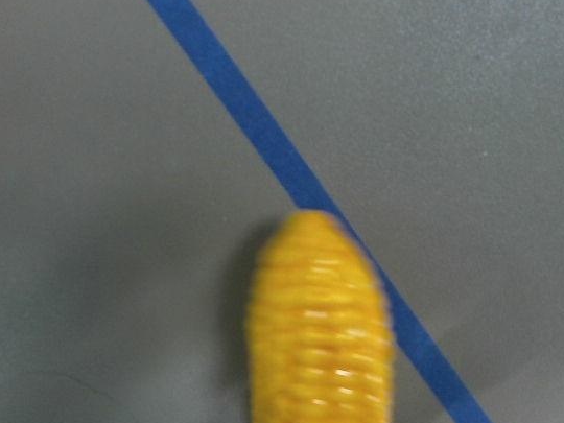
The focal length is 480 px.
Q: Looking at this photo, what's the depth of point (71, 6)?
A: Roughly 0.135 metres.
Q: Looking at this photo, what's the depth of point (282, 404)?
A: Roughly 0.124 metres.
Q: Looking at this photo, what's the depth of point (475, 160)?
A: Roughly 0.146 metres.
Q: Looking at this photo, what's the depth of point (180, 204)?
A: Roughly 0.147 metres.
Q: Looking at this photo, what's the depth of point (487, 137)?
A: Roughly 0.144 metres.
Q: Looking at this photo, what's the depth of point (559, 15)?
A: Roughly 0.137 metres.
